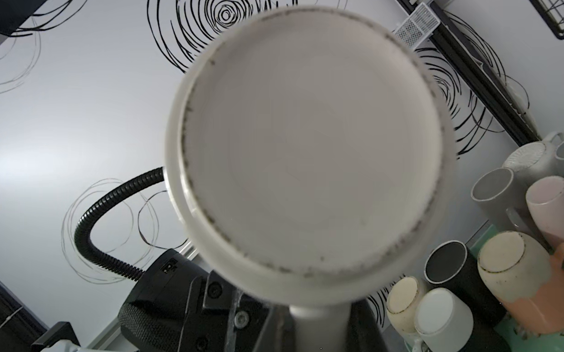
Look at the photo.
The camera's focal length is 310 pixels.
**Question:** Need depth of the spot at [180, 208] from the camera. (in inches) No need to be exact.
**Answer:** ~3in

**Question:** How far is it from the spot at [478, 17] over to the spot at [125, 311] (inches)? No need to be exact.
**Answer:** ~27in

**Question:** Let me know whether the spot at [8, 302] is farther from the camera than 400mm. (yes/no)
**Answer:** yes

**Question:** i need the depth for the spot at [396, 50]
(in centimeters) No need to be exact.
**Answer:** ~7cm

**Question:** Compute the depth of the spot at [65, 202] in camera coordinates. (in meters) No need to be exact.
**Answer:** ~0.70m

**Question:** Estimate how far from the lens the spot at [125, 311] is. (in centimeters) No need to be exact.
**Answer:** ~25cm

